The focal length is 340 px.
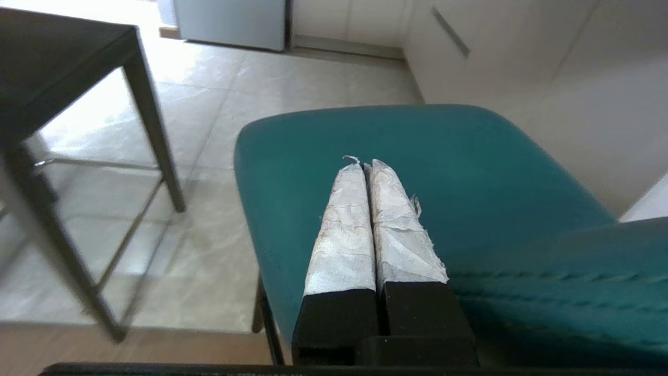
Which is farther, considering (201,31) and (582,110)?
(201,31)

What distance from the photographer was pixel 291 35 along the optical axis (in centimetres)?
210.0

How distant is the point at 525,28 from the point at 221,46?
1.700m

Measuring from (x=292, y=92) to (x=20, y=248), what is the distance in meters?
1.256

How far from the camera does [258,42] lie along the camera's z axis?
79.80 inches

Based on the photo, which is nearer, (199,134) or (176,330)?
(176,330)

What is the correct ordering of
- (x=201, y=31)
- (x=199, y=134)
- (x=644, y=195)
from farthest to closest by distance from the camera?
(x=201, y=31)
(x=199, y=134)
(x=644, y=195)

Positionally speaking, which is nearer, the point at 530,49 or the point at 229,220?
the point at 530,49

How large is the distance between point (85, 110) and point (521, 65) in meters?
1.625

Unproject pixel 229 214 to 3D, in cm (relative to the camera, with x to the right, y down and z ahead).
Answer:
(-35.3, 6.9, 112.5)

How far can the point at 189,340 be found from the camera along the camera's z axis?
32.38 inches

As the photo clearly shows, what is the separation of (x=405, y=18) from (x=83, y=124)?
5.697ft

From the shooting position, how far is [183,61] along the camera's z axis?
1823mm

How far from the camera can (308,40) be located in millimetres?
2121

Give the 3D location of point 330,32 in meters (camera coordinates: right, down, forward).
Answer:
(-0.036, -0.983, 2.078)

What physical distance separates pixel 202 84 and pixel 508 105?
4.590ft

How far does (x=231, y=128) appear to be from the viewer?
4.826 feet

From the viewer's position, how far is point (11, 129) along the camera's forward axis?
432mm

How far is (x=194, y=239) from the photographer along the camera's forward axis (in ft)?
3.388

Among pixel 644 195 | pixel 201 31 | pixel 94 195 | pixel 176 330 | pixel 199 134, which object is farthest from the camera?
pixel 201 31

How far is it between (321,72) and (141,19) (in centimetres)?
118.1

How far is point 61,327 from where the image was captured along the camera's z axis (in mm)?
795

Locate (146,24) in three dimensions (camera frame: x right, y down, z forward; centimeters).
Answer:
(-114.6, -102.0, 203.6)
